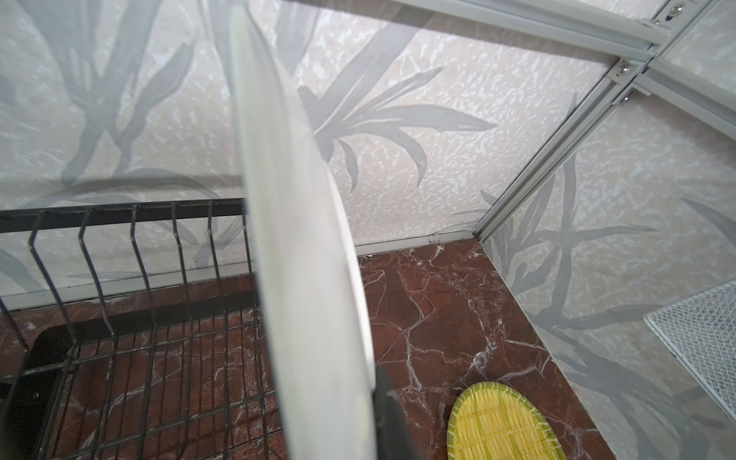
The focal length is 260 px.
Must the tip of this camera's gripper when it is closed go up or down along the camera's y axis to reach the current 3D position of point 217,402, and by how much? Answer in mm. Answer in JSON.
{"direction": "down", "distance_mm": 151}

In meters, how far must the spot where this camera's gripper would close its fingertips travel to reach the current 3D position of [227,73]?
0.277

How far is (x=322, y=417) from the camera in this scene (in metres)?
0.071

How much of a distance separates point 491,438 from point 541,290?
0.304m

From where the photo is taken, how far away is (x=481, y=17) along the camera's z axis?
0.783 ft

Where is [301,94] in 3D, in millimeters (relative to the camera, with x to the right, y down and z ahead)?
(-64, -141, 284)

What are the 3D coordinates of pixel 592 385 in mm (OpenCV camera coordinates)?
(423, 260, 469)

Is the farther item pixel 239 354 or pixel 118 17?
pixel 239 354

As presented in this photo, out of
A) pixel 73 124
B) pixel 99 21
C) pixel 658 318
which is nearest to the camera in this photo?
pixel 99 21

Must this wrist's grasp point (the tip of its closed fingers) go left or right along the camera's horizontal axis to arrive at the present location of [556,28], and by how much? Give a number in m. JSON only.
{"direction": "right", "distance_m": 0.205}

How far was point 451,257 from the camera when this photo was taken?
55.9cm

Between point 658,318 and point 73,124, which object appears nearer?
point 73,124

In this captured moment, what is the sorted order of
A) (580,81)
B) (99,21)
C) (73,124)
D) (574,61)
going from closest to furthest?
(99,21)
(73,124)
(574,61)
(580,81)

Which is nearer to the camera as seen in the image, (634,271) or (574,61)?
(574,61)

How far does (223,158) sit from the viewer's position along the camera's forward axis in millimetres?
313

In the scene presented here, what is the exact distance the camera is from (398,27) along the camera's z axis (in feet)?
0.859

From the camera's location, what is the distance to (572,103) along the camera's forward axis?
419mm

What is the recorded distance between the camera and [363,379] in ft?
0.259

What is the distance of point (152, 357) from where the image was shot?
0.331 metres

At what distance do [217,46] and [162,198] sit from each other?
0.637 feet

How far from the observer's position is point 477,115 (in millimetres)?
384

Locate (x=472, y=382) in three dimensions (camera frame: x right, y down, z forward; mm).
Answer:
(183, 227, 417)

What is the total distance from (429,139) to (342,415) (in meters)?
0.385

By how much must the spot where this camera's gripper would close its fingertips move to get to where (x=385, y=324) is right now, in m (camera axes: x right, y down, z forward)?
(0.044, 0.097, 0.343)

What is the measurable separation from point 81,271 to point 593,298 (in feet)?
2.680

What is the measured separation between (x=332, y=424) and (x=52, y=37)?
0.317 m

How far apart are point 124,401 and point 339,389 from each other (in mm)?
384
